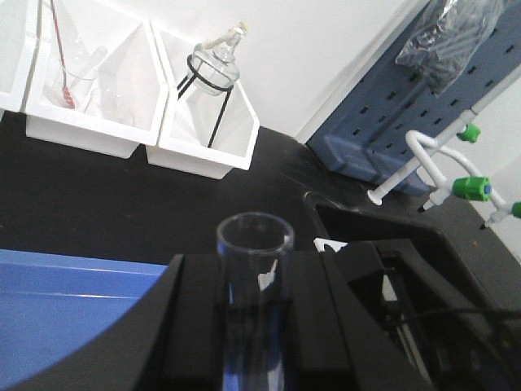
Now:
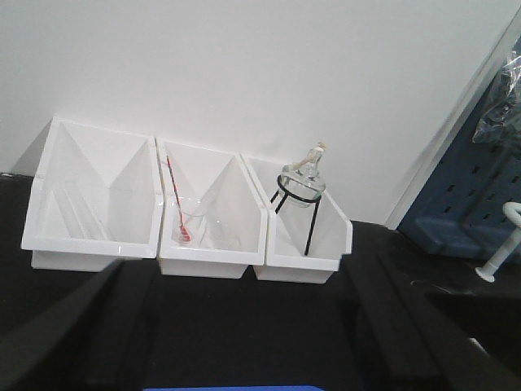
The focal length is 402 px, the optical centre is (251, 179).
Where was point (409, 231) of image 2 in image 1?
[317, 147]
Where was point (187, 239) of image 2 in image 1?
[71, 105]
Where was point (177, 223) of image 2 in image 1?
[59, 84]
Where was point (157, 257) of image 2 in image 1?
[21, 112]
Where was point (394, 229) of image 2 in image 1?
[303, 143]
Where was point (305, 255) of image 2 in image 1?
[207, 149]
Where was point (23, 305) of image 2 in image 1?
out of view
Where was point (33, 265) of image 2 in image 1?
out of view
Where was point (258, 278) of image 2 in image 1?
[149, 161]
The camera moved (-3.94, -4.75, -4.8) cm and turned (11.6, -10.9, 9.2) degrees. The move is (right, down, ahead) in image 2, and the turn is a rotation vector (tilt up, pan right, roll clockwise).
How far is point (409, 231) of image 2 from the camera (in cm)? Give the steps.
In image 1: (317, 147)
Lens distortion: small
Corrected for the turn = (317, 147) rotated by (-11.6, 10.9, -9.2) degrees = (399, 212)
Shift in y = 212 - 231 = -19 px
Pixels from centre = 212 - 179 = 33 px
Depth = (focal length * move down - pixels from centre * move ahead) / shift = (402 * (-4.75) - 33 * (-4.8)) / (-19) = (-1909.5 - (-158.4)) / (-19) = -1751.1 / (-19) = 92.2 cm
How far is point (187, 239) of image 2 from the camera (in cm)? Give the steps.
In image 1: (71, 105)
Lens distortion: small
Corrected for the turn = (71, 105) rotated by (-11.6, 10.9, -9.2) degrees = (155, 211)
Shift in x = 155 - 187 = -32 px
Pixels from centre = 155 - 251 = -96 px
Depth = (focal length * move right - pixels from centre * move ahead) / shift = (402 * (-3.94) - (-96) * (-4.8)) / (-32) = (-1583.88 - 460.8) / (-32) = -2044.68 / (-32) = 63.9 cm
